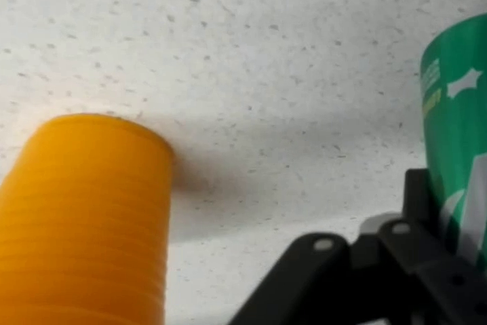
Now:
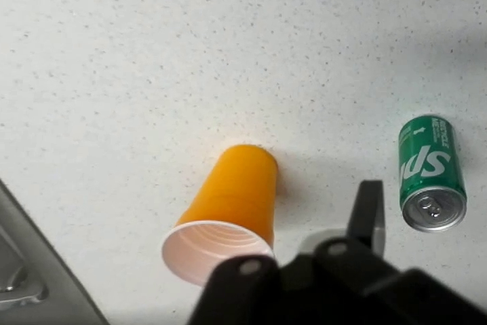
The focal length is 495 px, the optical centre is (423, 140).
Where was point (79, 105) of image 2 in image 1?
out of view
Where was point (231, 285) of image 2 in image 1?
on the gripper
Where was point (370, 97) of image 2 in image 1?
out of view
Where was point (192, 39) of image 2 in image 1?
out of view
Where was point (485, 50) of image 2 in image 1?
out of view
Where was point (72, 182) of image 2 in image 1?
out of view
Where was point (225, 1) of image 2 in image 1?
out of view
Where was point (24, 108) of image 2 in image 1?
out of view
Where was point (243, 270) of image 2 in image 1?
on the gripper
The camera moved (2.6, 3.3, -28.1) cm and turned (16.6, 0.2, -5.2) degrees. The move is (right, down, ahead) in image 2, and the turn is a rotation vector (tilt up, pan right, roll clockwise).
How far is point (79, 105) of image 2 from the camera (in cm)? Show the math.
Match in image 1: out of view, so can't triangulate
Depth by eye ≈ 44.9 cm
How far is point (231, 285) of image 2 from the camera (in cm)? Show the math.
Match in image 1: it moves with the camera, so can't triangulate
Depth by eye ≈ 10.1 cm
